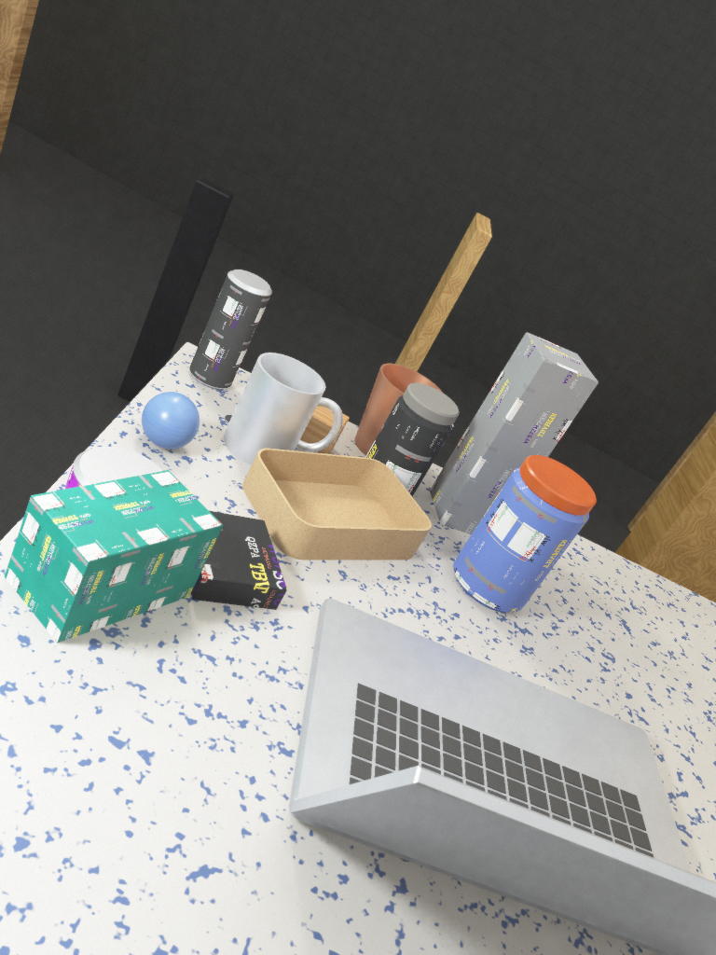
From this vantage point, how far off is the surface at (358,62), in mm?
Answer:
3702
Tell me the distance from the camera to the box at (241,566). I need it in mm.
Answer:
713
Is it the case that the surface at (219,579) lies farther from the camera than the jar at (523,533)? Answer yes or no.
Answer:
no
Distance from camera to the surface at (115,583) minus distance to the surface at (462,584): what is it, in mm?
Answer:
-287
